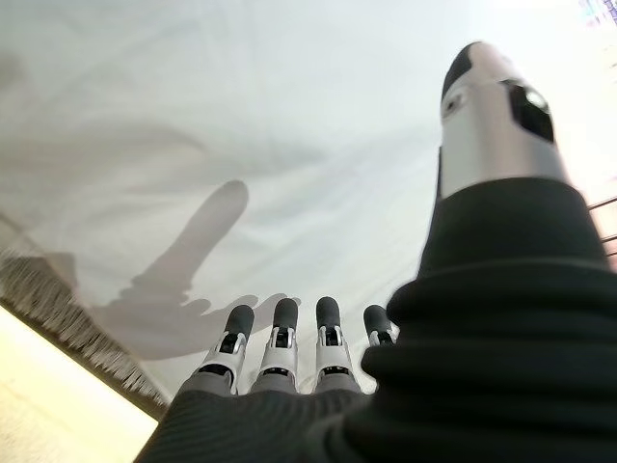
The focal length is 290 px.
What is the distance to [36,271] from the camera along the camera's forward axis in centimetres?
20.4

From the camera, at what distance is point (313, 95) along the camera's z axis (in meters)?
0.18

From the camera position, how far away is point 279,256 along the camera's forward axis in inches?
8.24

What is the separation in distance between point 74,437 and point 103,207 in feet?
1.05

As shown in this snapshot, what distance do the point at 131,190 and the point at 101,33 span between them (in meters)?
0.08

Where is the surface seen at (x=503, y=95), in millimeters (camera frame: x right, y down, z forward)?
(44, -31, 64)

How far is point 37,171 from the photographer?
15.8 cm

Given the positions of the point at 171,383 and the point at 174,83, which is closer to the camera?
the point at 174,83

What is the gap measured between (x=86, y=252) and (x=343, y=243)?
0.571 feet

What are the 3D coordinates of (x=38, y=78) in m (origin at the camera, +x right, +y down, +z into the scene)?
(-0.128, -0.077, 0.145)

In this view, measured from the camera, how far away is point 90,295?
212 mm

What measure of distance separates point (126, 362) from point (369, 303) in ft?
0.64

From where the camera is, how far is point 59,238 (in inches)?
7.63

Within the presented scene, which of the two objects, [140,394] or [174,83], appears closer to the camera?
[174,83]

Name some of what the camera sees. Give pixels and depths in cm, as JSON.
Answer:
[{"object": "white cloth", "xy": [240, 116], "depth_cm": 16.7}]

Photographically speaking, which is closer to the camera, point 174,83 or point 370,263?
point 174,83

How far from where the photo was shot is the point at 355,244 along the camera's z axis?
0.703 ft

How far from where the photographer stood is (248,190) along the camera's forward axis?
180mm
